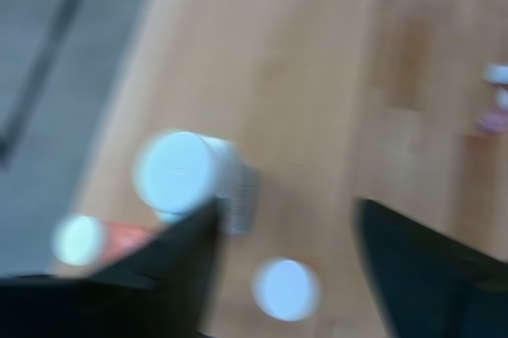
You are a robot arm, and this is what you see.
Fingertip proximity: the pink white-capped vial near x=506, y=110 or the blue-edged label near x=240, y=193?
the blue-edged label
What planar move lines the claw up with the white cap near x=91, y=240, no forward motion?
left: 10.3 cm, then down: 4.5 cm
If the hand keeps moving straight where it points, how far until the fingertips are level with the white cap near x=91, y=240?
5.1 cm
